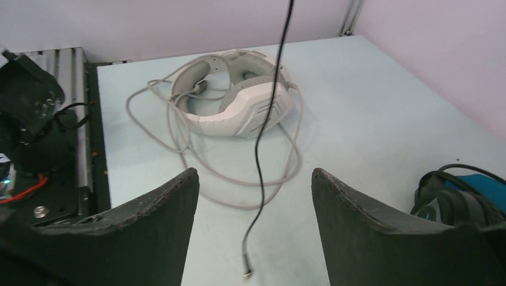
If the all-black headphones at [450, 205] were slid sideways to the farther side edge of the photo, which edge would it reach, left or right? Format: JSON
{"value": "left"}
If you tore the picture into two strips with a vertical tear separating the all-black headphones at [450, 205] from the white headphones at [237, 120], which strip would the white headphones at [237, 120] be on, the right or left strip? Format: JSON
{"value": "left"}
